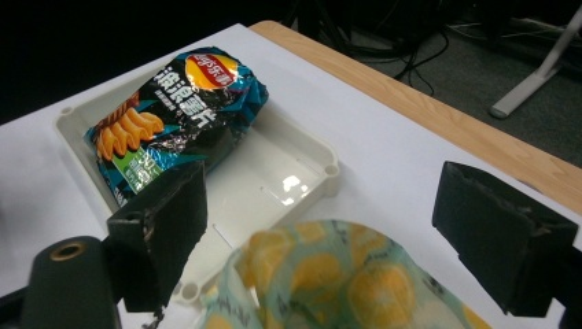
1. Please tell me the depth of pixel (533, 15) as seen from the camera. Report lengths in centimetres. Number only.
147.1
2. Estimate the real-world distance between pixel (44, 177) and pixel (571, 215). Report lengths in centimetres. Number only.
58.0
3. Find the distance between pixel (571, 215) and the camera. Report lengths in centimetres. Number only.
28.5
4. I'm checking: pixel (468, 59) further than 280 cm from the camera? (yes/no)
No.
